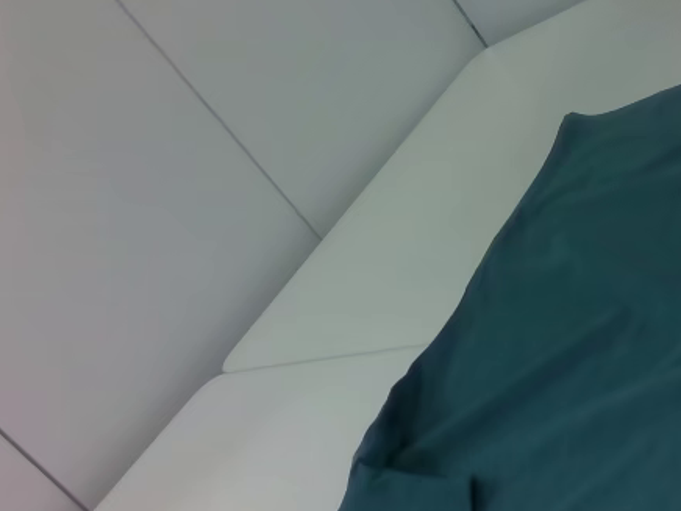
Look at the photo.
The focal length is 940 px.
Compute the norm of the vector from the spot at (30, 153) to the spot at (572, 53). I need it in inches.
About 22.4 in, straight-line.
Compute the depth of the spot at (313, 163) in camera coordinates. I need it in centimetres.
Its depth is about 113.7 cm.
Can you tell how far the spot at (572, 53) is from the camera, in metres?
1.003 m from the camera.
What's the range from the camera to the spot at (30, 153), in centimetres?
96.2 cm from the camera.
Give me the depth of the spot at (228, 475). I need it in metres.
Approximately 0.776 m.
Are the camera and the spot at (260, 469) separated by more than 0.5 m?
yes
